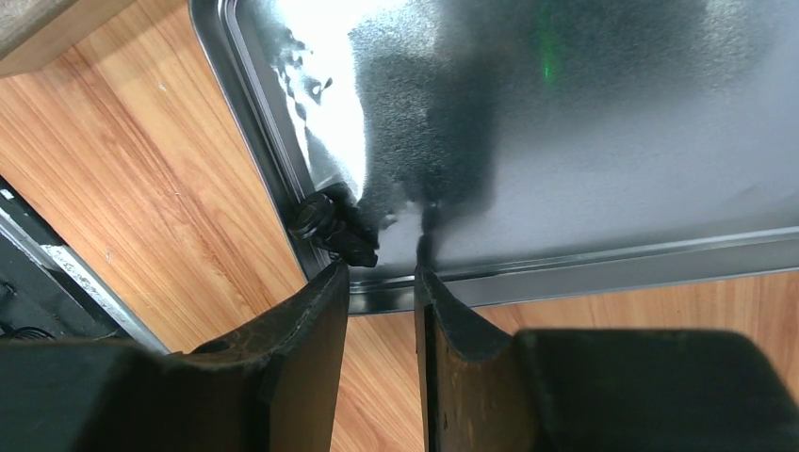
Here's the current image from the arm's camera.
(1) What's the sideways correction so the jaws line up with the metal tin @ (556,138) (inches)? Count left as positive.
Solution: -2.1
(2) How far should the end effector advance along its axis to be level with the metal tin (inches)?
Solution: 0.6
